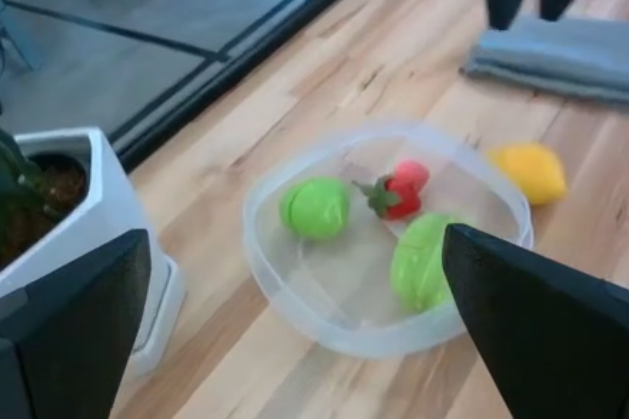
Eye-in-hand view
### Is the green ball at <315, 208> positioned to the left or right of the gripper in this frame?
right

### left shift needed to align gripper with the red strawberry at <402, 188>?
no

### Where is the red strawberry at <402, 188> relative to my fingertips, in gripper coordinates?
right: 10.3 centimetres, then down: 7.9 centimetres, then forward: 22.7 centimetres

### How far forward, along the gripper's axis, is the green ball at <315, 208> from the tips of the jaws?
approximately 21.2 centimetres

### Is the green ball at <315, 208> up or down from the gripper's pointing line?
down

